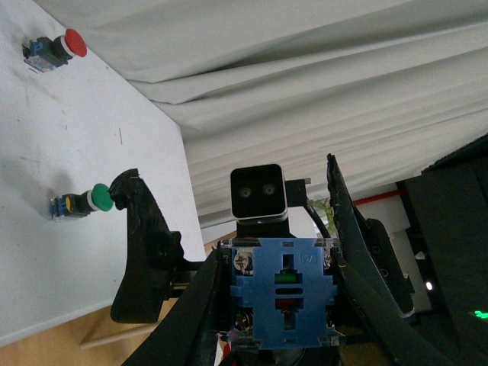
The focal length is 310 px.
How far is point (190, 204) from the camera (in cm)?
94.3
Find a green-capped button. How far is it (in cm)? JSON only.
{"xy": [101, 197], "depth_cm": 39.3}
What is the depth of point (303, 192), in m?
0.229
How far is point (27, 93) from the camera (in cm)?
41.1
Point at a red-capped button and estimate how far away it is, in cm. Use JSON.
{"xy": [73, 40], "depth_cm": 41.9}
